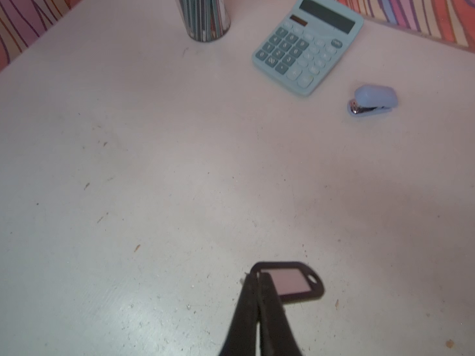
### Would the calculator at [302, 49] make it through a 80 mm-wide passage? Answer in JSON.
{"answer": false}

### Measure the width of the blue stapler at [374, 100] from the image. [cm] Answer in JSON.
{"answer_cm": 4.4}

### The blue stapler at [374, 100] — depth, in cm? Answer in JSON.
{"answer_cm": 30.5}

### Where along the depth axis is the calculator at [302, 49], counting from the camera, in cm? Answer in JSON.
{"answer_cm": 35.1}

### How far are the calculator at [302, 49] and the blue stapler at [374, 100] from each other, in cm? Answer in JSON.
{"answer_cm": 13.5}

